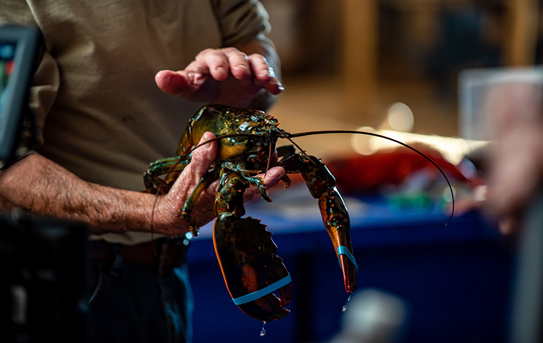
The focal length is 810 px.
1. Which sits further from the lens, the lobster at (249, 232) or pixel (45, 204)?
Farther: pixel (45, 204)
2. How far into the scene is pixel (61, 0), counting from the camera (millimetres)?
Its depth is about 1179 mm.
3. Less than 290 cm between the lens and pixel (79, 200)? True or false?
true
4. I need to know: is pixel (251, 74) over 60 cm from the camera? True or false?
true
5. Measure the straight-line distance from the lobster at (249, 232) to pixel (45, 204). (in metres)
It comes to 0.335 m.
